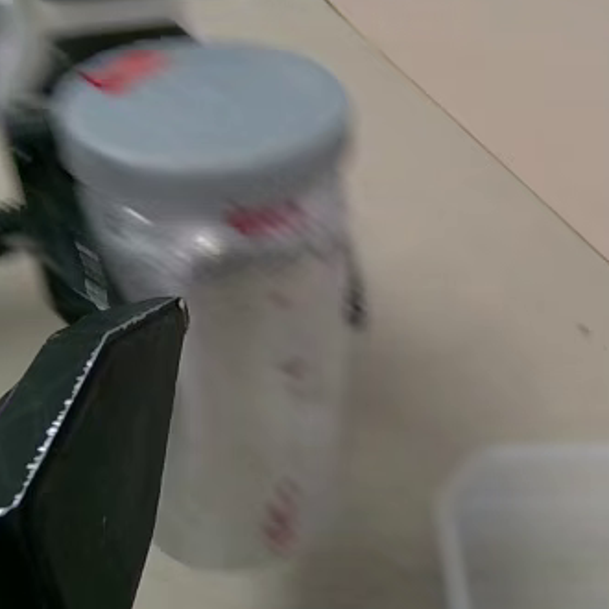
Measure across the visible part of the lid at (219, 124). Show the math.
Real size ~ 5.1 cm
Edges: (54, 124), (347, 124)
Size in the image = 347 - 54 = 293 px
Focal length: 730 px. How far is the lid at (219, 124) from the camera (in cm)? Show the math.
Depth = focal length * real size / size in the image = 730 * 5.1 / 293 = 12.7 cm
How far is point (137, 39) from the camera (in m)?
0.186
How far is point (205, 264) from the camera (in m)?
0.124
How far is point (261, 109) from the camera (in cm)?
12.6
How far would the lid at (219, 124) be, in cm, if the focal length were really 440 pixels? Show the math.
Depth = focal length * real size / size in the image = 440 * 5.1 / 293 = 7.7 cm
